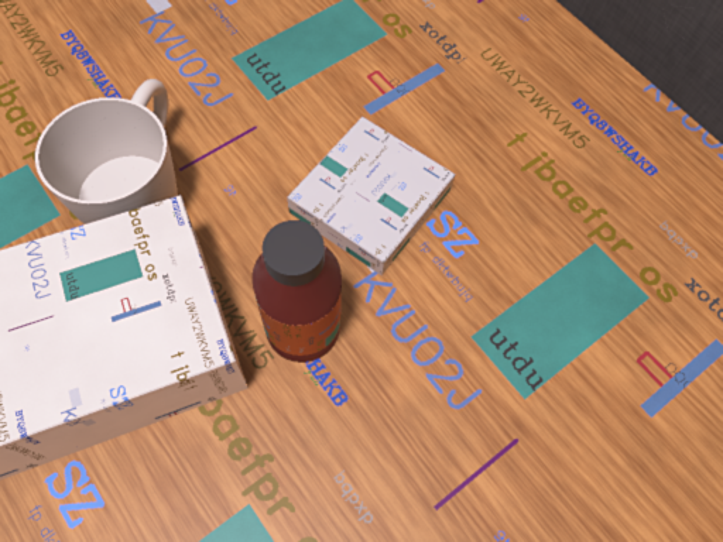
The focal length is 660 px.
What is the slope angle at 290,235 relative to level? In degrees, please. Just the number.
0

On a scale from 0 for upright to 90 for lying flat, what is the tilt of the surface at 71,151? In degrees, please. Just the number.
6

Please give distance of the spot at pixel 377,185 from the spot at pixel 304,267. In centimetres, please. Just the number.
14.4

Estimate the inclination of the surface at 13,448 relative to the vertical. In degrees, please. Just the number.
1

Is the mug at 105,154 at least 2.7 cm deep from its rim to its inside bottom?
yes

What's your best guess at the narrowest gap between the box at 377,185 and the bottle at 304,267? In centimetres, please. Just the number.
3.5

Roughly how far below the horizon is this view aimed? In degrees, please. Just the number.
65

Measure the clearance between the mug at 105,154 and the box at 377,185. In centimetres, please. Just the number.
7.4

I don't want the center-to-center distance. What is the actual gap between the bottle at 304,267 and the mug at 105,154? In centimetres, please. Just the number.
8.9

